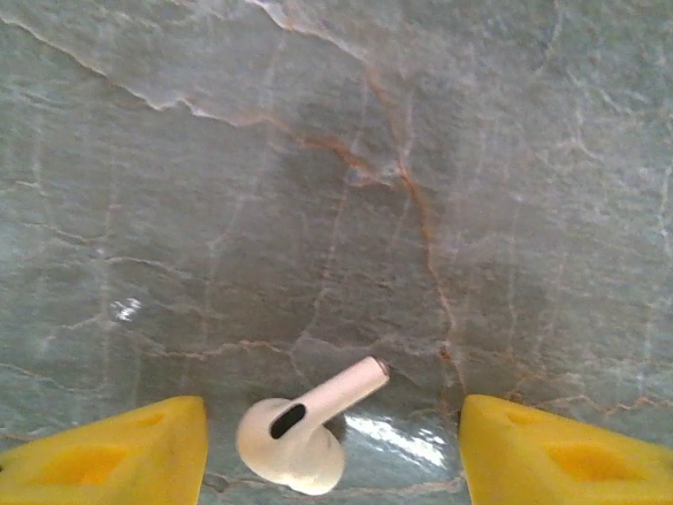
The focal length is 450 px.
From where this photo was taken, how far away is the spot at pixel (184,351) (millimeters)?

~96 mm

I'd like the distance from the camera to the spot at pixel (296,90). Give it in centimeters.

~8.1 cm

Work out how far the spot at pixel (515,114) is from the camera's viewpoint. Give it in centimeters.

~7.9 cm

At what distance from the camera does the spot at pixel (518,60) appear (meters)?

~0.077 m

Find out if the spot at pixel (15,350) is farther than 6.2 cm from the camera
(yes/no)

yes

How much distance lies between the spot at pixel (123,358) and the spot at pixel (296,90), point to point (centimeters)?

~6.8 cm

